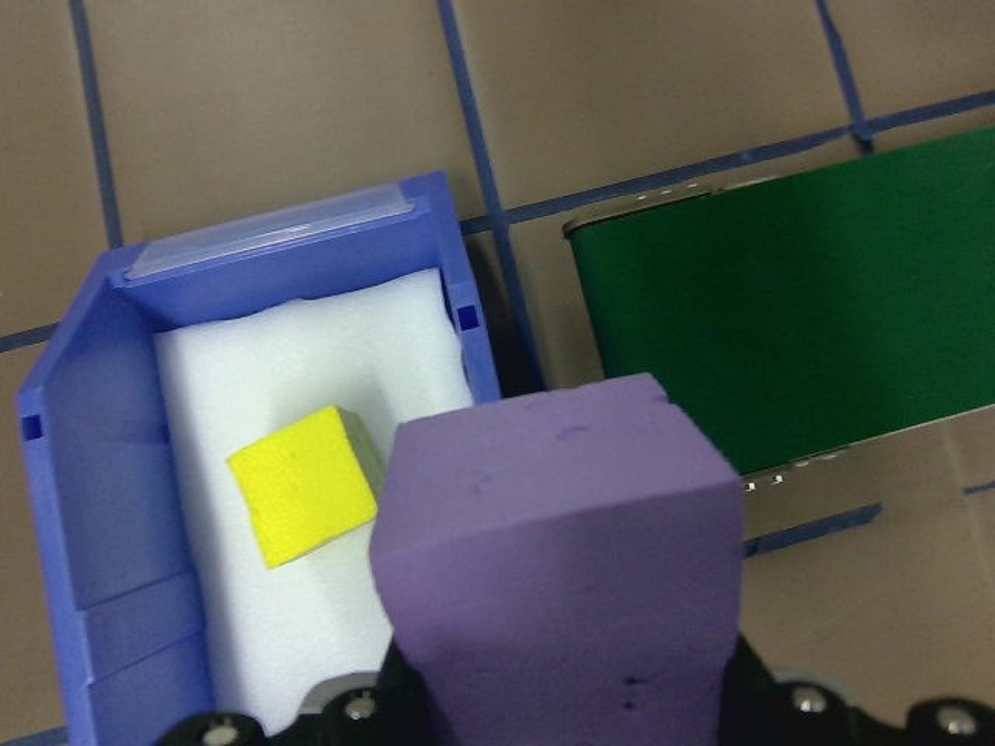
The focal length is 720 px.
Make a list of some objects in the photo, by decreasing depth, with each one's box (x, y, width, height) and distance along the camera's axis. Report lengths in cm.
- white foam pad: [155, 270, 316, 464], 41.1 cm
- green board: [569, 129, 426, 345], 36.7 cm
- yellow cube: [227, 406, 157, 163], 34.3 cm
- blue plastic bin: [19, 174, 480, 572], 32.8 cm

